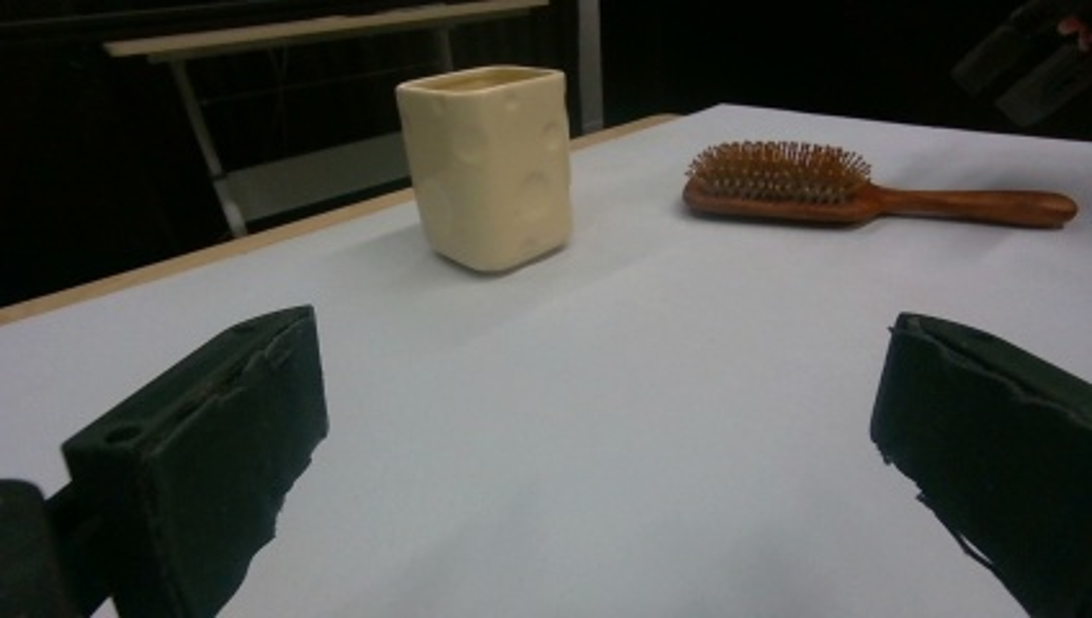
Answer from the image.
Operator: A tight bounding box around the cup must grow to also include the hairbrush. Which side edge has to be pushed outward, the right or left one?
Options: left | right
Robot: right
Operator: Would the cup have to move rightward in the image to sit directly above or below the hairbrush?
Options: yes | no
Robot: yes
